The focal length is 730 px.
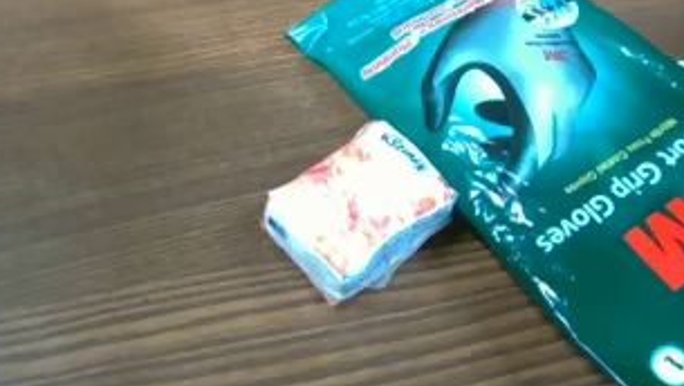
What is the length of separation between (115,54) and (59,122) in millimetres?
51

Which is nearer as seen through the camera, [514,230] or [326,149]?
[514,230]

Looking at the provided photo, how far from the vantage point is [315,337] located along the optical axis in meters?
0.31

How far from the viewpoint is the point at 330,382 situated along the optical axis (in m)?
0.30

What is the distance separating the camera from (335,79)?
386 millimetres

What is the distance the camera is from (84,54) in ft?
1.26

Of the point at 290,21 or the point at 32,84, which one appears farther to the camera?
the point at 290,21

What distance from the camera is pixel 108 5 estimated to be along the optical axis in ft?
1.33

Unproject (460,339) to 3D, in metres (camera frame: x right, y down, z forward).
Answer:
(0.050, 0.061, 0.313)

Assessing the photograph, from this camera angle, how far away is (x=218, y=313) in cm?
31.2

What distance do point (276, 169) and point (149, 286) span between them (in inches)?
3.22

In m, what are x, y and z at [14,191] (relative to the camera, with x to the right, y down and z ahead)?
(-0.152, -0.001, 0.335)

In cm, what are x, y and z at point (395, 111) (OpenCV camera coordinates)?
(2.7, -4.1, 36.3)

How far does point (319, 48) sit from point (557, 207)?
0.496ft

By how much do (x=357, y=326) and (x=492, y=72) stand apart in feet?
0.49

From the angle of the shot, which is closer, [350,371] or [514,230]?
[350,371]

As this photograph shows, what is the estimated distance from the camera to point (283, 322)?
1.022 ft

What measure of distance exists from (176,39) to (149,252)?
0.13m

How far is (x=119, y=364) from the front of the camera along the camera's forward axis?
0.30m

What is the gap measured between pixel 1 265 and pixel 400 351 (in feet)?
0.57

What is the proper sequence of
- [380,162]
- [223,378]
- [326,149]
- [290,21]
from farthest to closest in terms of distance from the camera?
[290,21] → [326,149] → [380,162] → [223,378]

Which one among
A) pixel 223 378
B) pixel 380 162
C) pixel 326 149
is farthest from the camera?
pixel 326 149

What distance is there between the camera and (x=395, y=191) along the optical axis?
0.31 m
